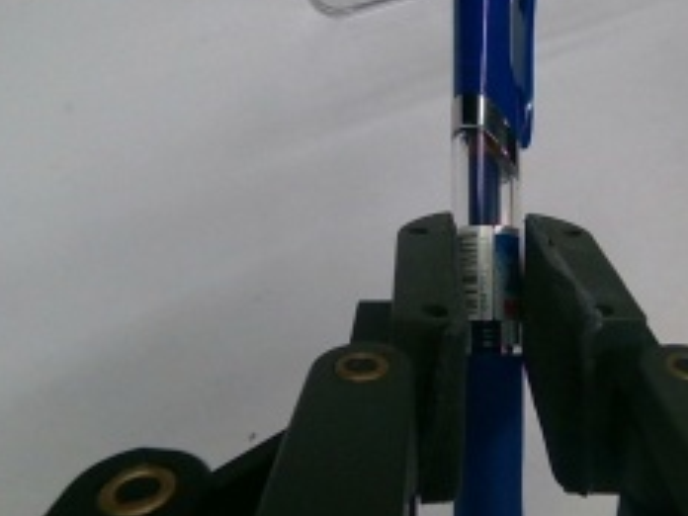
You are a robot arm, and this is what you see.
[INFO] the spot at [306, 146] camera depth: 20.7 centimetres.
[INFO] line length the spot at [404, 37] to the spot at [250, 179]: 8.1 centimetres.
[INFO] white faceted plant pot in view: No.
